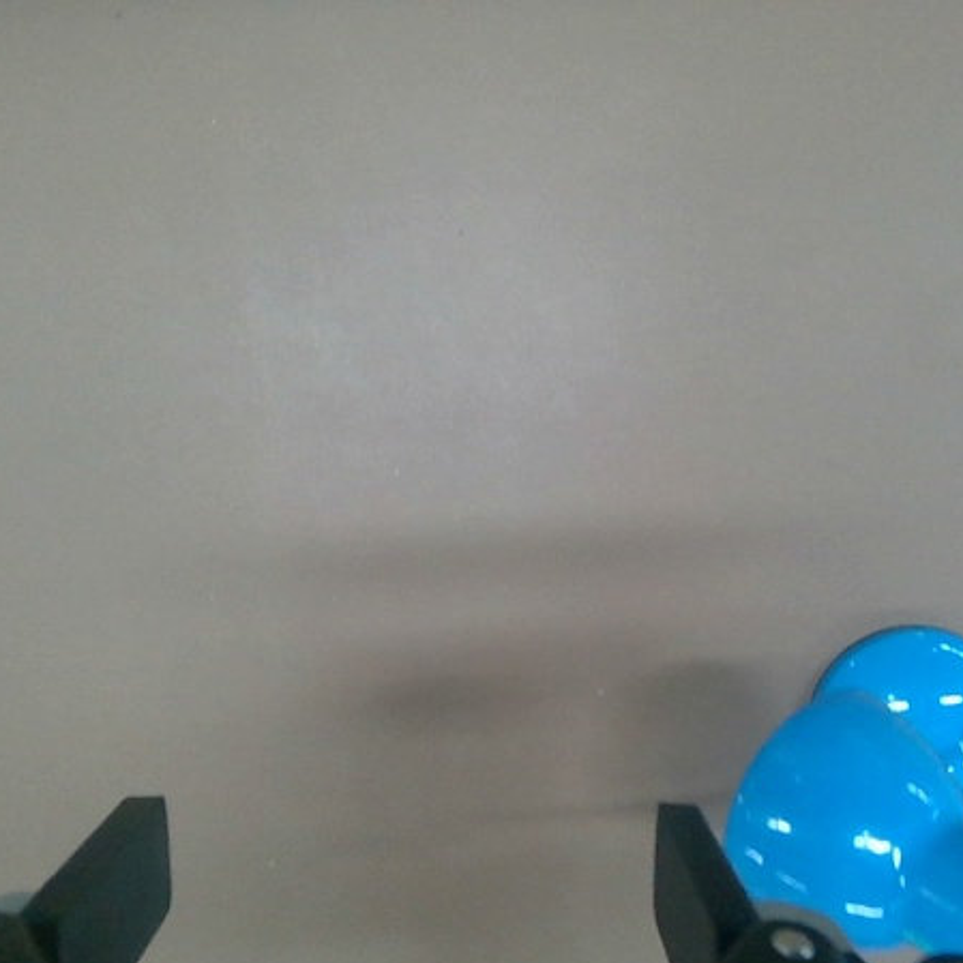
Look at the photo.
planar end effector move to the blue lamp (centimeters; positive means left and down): [-16.5, +8.7]
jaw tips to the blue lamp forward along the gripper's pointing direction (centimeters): 16.4
